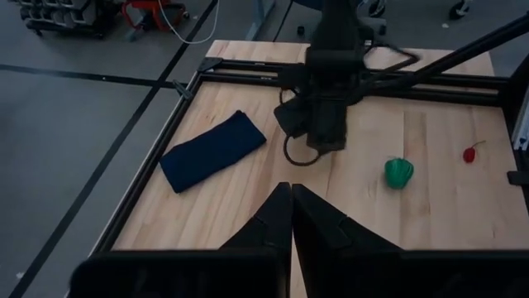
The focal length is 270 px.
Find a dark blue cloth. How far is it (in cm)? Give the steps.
Pixel: (201, 156)
Edges: (166, 176), (255, 126)
Apparent size = √((255 − 166)² + (176 − 126)²) = 102 px
True size ≈ 22.4 cm
Distance = focal length × true size ÷ apparent size = 270 × 22.4 ÷ 102 = 59.3 cm
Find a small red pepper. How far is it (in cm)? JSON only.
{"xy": [469, 153], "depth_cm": 52.2}
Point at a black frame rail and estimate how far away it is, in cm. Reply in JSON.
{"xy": [500, 93], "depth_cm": 57.5}
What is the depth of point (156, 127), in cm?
191.3
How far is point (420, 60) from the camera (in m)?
0.692
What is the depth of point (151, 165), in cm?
61.1
